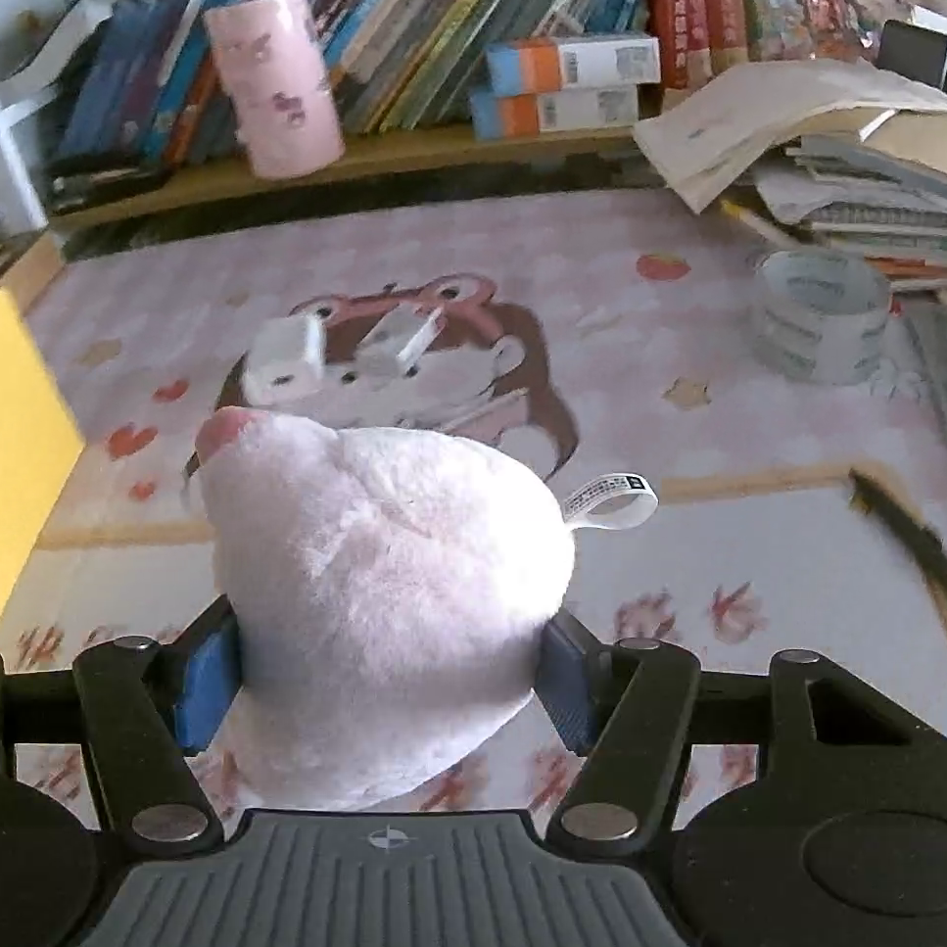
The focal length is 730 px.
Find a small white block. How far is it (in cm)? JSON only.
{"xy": [281, 370], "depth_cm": 41.8}
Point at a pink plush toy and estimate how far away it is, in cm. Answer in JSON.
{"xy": [396, 573], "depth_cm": 11.1}
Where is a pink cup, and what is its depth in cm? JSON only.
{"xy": [264, 47], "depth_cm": 53.8}
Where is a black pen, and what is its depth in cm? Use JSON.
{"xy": [923, 543], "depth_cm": 25.3}
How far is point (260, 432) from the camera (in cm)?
13.1
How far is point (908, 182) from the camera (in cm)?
36.0
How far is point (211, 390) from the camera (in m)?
0.454
